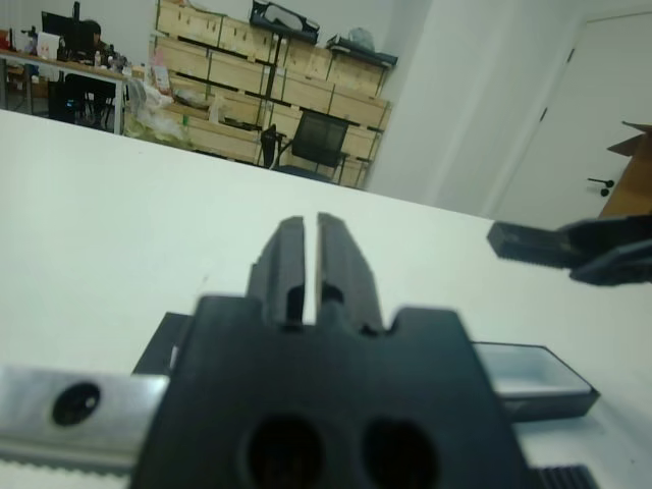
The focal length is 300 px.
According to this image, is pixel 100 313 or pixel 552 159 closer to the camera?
pixel 100 313

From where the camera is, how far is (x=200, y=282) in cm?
23.2

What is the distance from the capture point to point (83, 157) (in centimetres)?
43.4

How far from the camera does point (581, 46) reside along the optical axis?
218.3 centimetres

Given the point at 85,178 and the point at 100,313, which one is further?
the point at 85,178

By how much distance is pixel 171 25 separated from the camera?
2.519 m

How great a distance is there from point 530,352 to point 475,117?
113.94 inches

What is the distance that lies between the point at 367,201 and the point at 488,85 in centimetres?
257.4

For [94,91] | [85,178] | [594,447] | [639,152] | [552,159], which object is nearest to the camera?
[594,447]

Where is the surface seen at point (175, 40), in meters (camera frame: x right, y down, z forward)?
(-1.100, -1.712, 2.483)

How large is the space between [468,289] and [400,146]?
100.84 inches

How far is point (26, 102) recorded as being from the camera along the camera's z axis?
2.838m

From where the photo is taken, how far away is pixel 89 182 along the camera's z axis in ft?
1.166

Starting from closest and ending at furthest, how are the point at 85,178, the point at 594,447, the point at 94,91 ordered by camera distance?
1. the point at 594,447
2. the point at 85,178
3. the point at 94,91

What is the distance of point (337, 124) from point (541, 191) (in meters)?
1.659

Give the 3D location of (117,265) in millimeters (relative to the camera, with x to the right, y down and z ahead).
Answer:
(-143, 15, 226)

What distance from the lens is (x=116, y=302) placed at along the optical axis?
19.2 cm

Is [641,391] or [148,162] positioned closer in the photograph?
[641,391]

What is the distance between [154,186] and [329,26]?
3176 mm

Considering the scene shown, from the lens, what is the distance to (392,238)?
450 millimetres

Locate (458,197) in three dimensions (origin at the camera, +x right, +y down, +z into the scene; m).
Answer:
(1.405, -0.456, 2.800)

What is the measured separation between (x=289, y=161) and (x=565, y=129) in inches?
82.99

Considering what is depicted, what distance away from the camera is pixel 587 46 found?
212.9 cm
